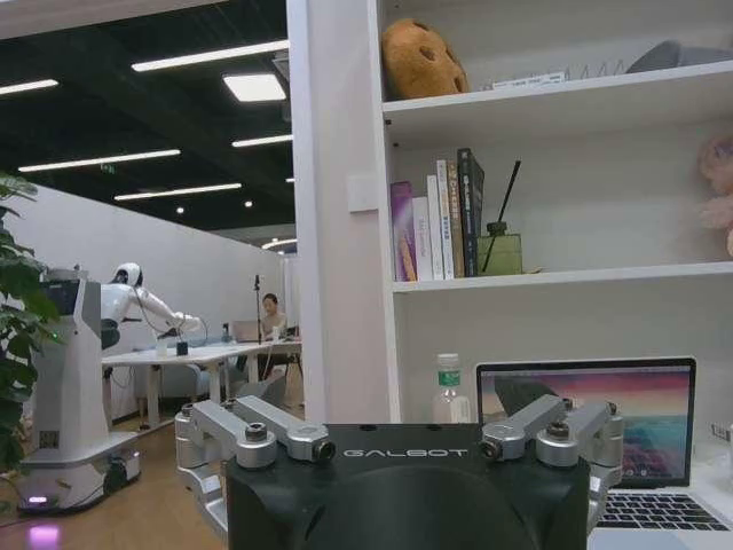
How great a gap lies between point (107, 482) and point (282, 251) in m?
4.356

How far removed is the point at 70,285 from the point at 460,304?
90.83 inches

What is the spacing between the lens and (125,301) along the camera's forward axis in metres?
2.868

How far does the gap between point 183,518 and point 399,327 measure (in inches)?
77.88

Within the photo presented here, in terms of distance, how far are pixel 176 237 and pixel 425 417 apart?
473.3 centimetres

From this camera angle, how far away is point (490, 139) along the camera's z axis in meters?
1.008

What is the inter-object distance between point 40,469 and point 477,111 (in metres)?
2.740

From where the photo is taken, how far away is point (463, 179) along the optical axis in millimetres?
863

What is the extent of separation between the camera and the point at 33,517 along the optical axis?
2.327 meters

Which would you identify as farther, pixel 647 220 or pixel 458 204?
pixel 647 220

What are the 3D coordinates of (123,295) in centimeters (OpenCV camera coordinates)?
(-154.6, 9.3, 285.6)

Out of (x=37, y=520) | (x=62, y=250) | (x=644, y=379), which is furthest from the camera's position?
(x=62, y=250)

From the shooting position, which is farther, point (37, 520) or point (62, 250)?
point (62, 250)

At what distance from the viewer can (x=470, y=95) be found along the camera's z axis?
0.812 meters

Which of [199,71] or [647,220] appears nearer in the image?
[647,220]

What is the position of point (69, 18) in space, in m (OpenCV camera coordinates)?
(-0.969, -0.858, 1.467)

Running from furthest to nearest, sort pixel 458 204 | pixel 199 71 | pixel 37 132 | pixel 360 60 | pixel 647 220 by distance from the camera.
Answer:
pixel 37 132
pixel 199 71
pixel 360 60
pixel 647 220
pixel 458 204

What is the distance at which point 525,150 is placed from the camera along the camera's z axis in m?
1.022

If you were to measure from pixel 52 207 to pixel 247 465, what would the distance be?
176.28 inches

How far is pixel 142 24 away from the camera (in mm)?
4205

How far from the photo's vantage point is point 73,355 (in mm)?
2399

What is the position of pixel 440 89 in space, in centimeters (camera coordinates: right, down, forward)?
(14.3, -36.5, 85.6)

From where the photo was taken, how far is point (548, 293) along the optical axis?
1.000 meters
